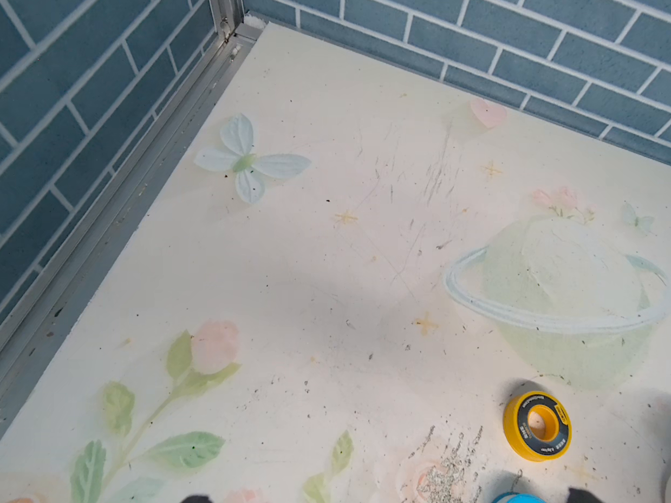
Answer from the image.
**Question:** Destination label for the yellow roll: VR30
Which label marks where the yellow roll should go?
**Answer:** The yellow roll should go to the spot labelled VR30.

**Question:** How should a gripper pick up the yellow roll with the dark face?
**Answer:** Grip it gently by its outer rim on opposite sides so it isn't crushed.

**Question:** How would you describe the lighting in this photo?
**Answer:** Soft and fairly even, with faint shadows

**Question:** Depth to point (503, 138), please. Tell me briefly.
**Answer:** Approximately 47.5 centimetres.

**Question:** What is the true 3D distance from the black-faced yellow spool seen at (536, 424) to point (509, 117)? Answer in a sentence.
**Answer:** That's roughly 37.9 centimetres.

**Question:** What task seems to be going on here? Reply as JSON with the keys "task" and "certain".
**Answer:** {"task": "possibly picking up or moving small round items on a decorated surface", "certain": false}

